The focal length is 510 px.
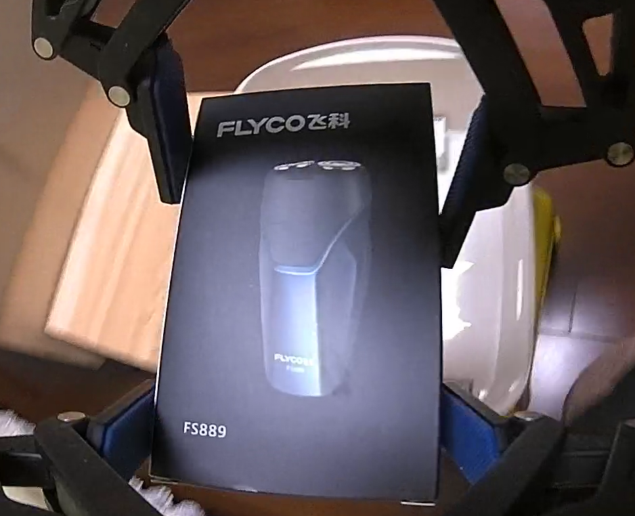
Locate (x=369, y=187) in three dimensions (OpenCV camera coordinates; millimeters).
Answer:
(14, -19, 135)

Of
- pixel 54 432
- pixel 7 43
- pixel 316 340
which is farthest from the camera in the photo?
pixel 7 43

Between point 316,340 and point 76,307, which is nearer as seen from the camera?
point 316,340

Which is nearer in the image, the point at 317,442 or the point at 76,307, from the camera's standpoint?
the point at 317,442

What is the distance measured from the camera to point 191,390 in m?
0.12

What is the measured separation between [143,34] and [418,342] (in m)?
0.10

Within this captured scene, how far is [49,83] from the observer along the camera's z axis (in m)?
0.65

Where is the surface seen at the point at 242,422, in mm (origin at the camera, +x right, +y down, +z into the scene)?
(-19, 41, 120)

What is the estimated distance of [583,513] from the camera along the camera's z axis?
0.06 meters

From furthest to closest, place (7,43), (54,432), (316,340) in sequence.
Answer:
(7,43) > (316,340) > (54,432)

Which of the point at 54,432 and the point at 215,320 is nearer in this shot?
the point at 54,432

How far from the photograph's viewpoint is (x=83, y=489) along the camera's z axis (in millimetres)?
70

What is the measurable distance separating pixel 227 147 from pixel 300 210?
0.03 meters

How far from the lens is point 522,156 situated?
110 millimetres

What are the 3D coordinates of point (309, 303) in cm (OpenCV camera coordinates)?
(-0.2, 1.2, 12.7)

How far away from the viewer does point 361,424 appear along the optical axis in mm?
117

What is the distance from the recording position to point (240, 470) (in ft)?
0.38

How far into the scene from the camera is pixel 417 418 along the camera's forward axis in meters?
0.12

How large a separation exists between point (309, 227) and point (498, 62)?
0.06 meters

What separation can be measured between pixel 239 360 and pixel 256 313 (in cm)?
1.3

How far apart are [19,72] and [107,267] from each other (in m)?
0.33

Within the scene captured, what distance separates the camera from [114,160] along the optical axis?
2.117 ft

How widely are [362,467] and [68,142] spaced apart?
748mm
